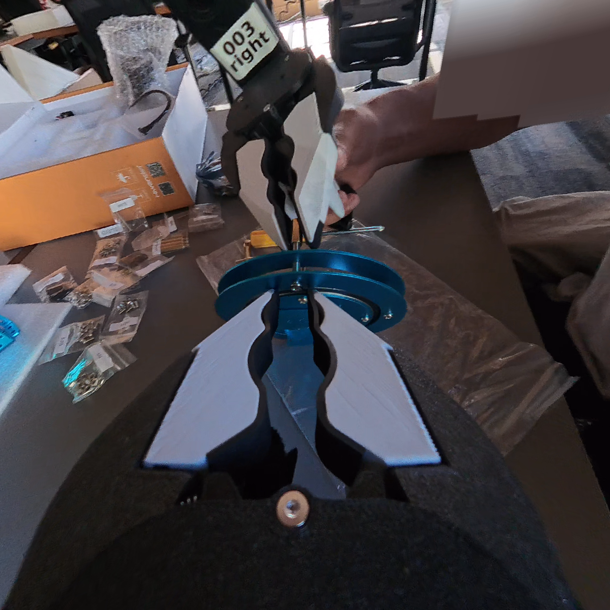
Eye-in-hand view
Input: Depth estimate for the dark worktop at pixel (420, 205), please. (in m) Answer in JSON.
Output: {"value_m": 0.340}
Input: How far does the point at (379, 399) lie from the point of view of this shot? (in m) Answer in JSON.
Output: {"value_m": 0.077}
Input: What's the camera's distance to the blue two-disc metal assembly at pixel (345, 269)? (in m) Answer in JSON.
Output: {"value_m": 0.149}
Input: Can you see whether the point at (378, 450) or the point at (560, 520) is farther from the camera? Answer in JSON.
Output: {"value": "point at (560, 520)"}
Input: Compute the depth of the point at (436, 265) in camera coordinates. (in m) Answer in JSON.
Output: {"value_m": 0.281}
